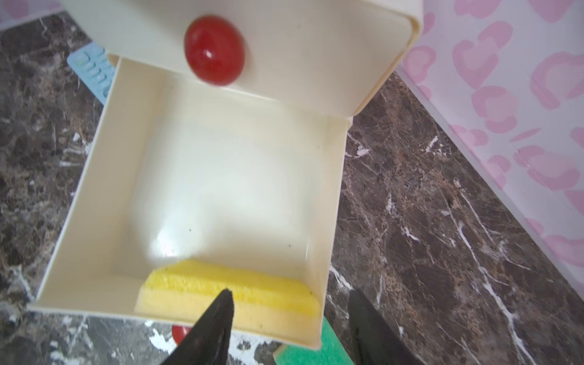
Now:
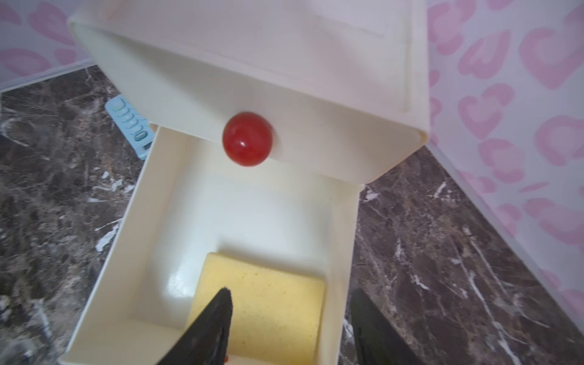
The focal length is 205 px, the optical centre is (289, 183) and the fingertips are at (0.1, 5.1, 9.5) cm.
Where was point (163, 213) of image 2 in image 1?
[137, 166]
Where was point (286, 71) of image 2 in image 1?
out of view
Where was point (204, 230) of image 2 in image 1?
[185, 187]
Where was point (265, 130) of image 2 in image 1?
[234, 39]
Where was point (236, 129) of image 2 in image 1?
[199, 34]
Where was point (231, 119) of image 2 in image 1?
[192, 24]
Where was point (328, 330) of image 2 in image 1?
[314, 276]
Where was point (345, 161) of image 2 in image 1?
[329, 79]
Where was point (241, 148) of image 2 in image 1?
[207, 60]
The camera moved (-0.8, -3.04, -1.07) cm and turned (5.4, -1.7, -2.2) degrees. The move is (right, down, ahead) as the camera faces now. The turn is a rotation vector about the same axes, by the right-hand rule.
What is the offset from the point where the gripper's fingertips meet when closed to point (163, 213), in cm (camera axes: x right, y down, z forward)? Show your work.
In image 1: (137, 166)
Lens distortion: small, but non-square pixels can throw off triangulation
Estimated depth ≈ 20.9 cm
Right of the camera ≈ -12.9 cm
Down from the camera ≈ 2.9 cm
From the fingertips = (right, down, depth) − fingertips = (-12.9, 2.9, 20.9) − (0.1, 5.1, 9.5) = (-13.0, -2.2, 11.4) cm
If I closed now, would that point be between the fingertips? no
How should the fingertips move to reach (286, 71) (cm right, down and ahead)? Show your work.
In image 1: out of view, so can't triangulate
Estimated depth ≈ 11.1 cm
Right of the camera ≈ -0.2 cm
Down from the camera ≈ -5.7 cm
From the fingertips = (right, down, depth) − fingertips = (-0.2, -5.7, 11.1) − (0.1, 5.1, 9.5) = (-0.3, -10.8, 1.6) cm
If I closed now, would that point be between the fingertips? no
